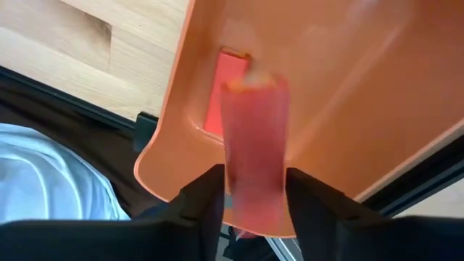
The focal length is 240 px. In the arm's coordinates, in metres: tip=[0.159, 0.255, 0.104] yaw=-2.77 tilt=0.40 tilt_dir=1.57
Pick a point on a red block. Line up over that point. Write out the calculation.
Red block: at (253, 145)
Going straight down, the gripper lands at: (255, 172)
Offset right in the picture ≈ -0.002 m
Offset up in the picture ≈ 0.019 m
Picture right, in the arm's axes = (cos(yaw), sin(yaw)) = (cos(-2.77), sin(-2.77)) = (-0.932, -0.363)
Picture up, in the arm's axes = (-sin(yaw), cos(yaw)) = (0.363, -0.932)
Move = offset right × picture right + offset up × picture up = -0.002 × (-0.932, -0.363) + 0.019 × (0.363, -0.932) = (0.009, -0.017) m
Target = tip + move = (0.159, 0.255) + (0.009, -0.017) = (0.168, 0.238) m
Length of the move = √(0.009² + (-0.017)²) = 0.019 m
Lined up already (within 0.02 m)? 0.019 < 0.02, so yes
